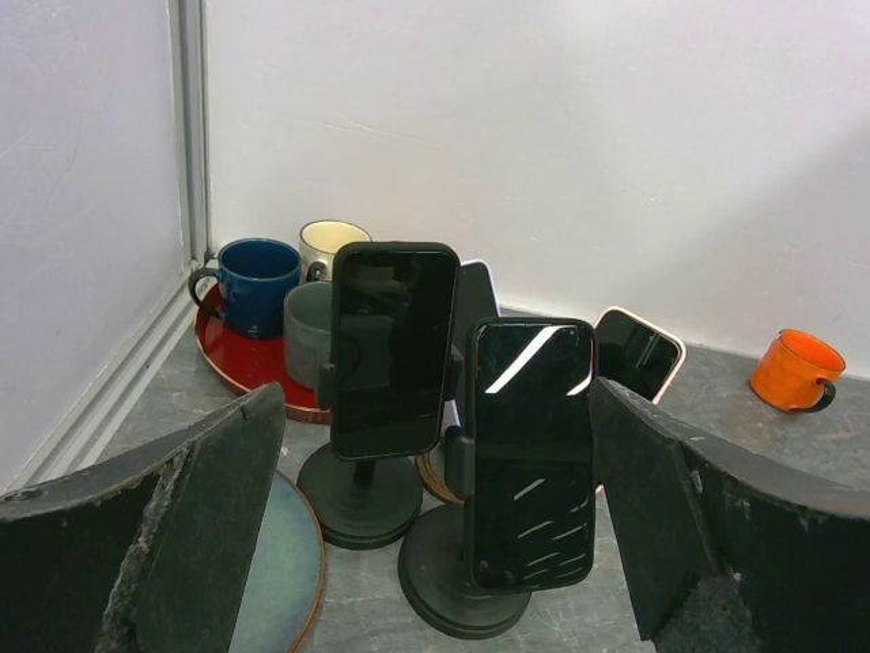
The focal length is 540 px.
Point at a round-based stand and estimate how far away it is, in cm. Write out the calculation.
Pixel: (360, 497)
Opposite edges: (300, 487), (419, 512)
Size in pixels = sqrt((419 - 300)**2 + (512 - 487)**2) = 122 px
True size ~ 10.4 cm
Depth = focal length * true size / size in pixels = 540 * 10.4 / 122 = 46.0 cm
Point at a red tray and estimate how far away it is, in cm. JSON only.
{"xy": [224, 347], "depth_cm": 58.8}
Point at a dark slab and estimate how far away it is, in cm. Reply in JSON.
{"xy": [475, 306], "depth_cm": 47.0}
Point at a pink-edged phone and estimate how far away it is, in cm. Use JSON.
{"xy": [638, 354], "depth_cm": 43.3}
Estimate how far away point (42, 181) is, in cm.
42.9
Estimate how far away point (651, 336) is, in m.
0.429
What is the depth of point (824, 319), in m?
0.837
